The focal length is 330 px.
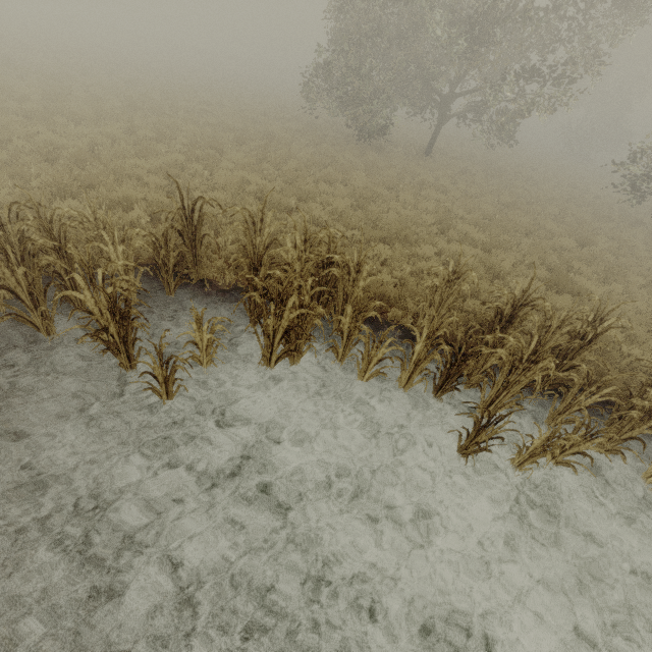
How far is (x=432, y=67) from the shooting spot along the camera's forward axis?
55.9ft

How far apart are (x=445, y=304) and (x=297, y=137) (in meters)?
16.0

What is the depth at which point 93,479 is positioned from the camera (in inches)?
145

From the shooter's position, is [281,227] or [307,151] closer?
[281,227]

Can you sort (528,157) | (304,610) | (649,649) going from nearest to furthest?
1. (304,610)
2. (649,649)
3. (528,157)

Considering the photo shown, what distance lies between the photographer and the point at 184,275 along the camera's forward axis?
6.77 metres

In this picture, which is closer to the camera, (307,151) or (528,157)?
(307,151)

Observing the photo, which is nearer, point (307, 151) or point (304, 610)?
point (304, 610)

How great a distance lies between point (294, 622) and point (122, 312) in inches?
152

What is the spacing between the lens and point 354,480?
4.30m

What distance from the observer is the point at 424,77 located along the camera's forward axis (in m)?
17.8

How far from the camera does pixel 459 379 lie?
19.7 ft

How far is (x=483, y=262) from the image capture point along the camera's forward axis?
9.41m

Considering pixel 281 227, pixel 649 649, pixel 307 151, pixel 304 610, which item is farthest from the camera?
pixel 307 151

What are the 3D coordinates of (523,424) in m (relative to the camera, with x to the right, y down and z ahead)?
(3.33, 1.66, 5.50)

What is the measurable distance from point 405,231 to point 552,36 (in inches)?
651

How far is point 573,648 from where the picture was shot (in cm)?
343

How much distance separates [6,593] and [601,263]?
15.6 metres

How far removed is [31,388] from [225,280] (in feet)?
11.8

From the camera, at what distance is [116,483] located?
3717 millimetres

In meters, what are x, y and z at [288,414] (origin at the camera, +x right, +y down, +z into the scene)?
(-0.55, 1.31, 4.83)
